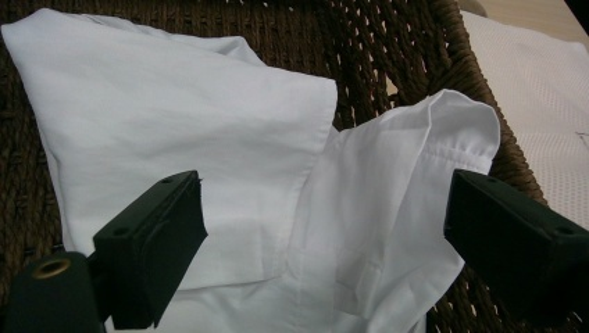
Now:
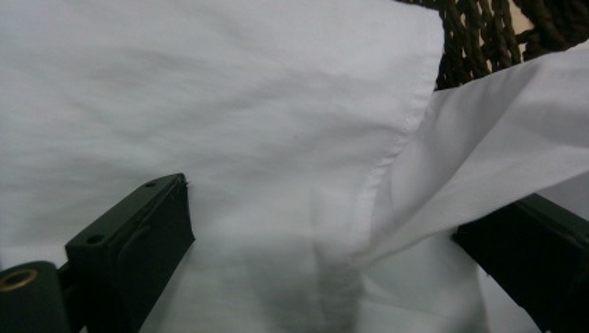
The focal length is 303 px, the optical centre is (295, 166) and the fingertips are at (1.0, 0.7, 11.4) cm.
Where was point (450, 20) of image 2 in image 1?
[356, 83]
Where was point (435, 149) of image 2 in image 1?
[340, 164]
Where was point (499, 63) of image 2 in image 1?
[381, 112]
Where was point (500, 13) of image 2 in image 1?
[380, 82]
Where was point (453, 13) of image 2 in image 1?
[357, 78]
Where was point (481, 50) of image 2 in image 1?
[371, 104]
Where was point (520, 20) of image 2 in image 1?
[391, 86]
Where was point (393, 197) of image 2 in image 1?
[312, 196]
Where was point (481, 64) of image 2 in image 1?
[371, 113]
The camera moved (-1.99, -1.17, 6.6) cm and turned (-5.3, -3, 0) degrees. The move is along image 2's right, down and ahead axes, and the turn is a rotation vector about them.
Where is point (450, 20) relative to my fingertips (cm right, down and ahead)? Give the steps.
Match in image 1: (356, 83)
Lens distortion: small
Without the rotation = (356, 83) rotated by (5.3, 3, 0) degrees = (375, 51)
Shift in x = 375 − 450 = -75 px
Pixels from centre = 375 − 295 = 80 px
Depth = (focal length × move right − pixels from centre × move ahead) / shift = (303 × (-1.99) − 80 × 6.6) / (-75) = (-602.97 − 528) / (-75) = -1130.97 / (-75) = 15.1 cm
Right of the camera ≈ 7.9 cm
Down from the camera ≈ -7.4 cm
From the fingertips = (right, down, depth) − fingertips = (7.9, -7.4, 15.1) − (1.0, 0.7, 11.4) = (6.9, -8.1, 3.7) cm
Between the fingers? no
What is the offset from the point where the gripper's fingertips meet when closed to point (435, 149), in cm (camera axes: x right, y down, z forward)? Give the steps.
Match in image 1: (340, 164)
Lens distortion: small
Without the rotation = (340, 164) rotated by (5.3, 3, 0) degrees = (357, 136)
Shift in x = 357 − 435 = -78 px
Pixels from centre = 357 − 295 = 62 px
Depth = (focal length × move right − pixels from centre × move ahead) / shift = (303 × (-1.99) − 62 × 6.6) / (-78) = (-602.97 − 409.2) / (-78) = -1012.17 / (-78) = 13.0 cm
Right of the camera = (x − centre x) × depth / focal length = (435 − 295) × 13.0 / 303 = 6.0 cm
Down from the camera = (y − centre y) × depth / focal length = (149 − 166) × 13.0 / 303 = -0.7 cm
From the fingertips = (right, down, depth) − fingertips = (6.0, -0.7, 13.0) − (1.0, 0.7, 11.4) = (5.0, -1.4, 1.6) cm
Between the fingers? no
